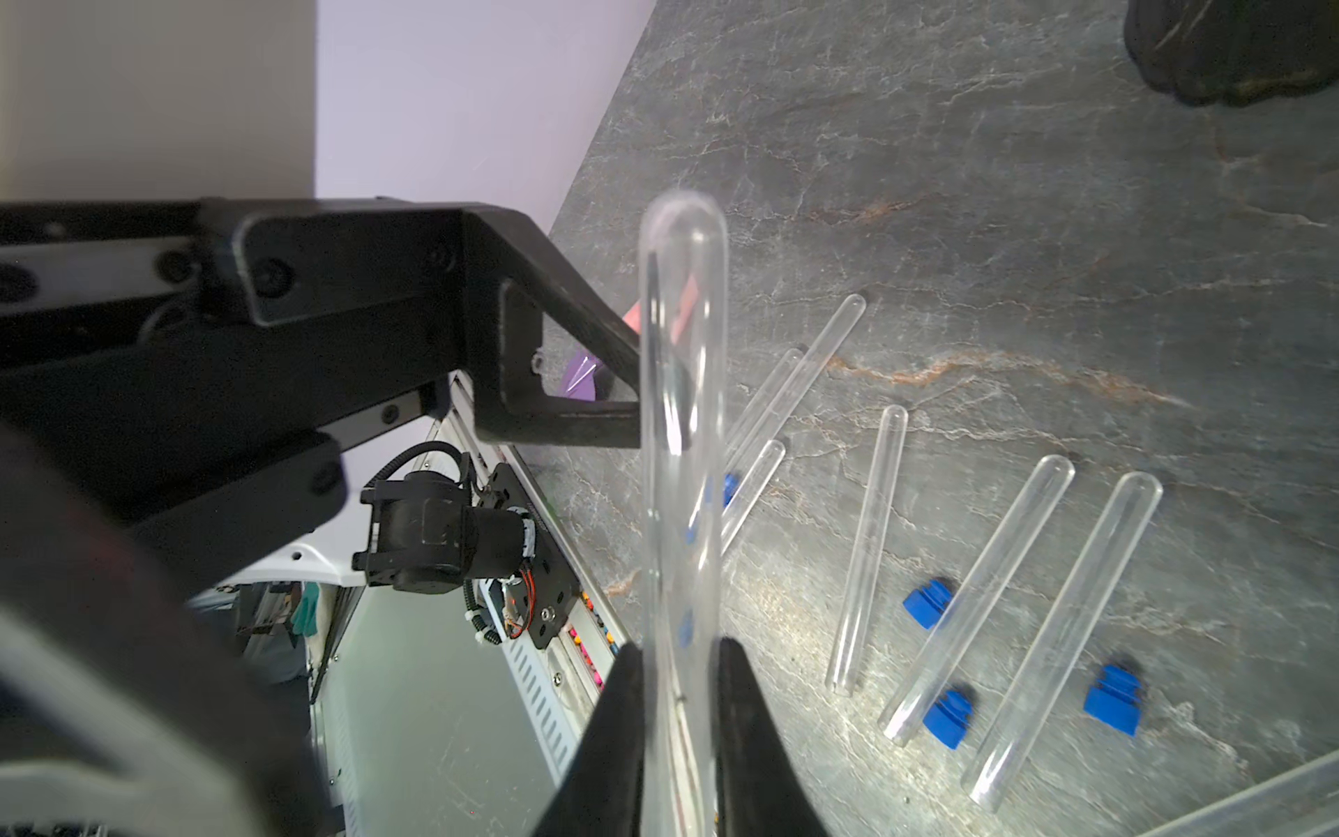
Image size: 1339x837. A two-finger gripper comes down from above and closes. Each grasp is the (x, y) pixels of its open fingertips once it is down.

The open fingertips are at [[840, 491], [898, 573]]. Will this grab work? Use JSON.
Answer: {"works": false, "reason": "misses"}

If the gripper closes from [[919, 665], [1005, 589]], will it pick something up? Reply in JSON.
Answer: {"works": false, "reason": "slips"}

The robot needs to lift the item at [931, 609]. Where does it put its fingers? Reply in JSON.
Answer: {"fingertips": [[898, 573], [967, 633]]}

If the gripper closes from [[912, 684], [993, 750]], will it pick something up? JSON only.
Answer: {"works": true}

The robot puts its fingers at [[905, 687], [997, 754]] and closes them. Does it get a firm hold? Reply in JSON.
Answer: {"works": true}

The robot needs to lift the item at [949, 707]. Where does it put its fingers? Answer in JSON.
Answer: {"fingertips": [[909, 686], [994, 752]]}

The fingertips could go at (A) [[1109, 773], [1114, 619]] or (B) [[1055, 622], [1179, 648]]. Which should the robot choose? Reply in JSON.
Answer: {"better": "A", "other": "misses"}

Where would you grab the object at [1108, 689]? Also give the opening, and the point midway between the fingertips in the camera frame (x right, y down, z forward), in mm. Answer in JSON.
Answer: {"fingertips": [[1041, 655], [1203, 744]], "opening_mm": 50, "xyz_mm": [180, 110, 190]}

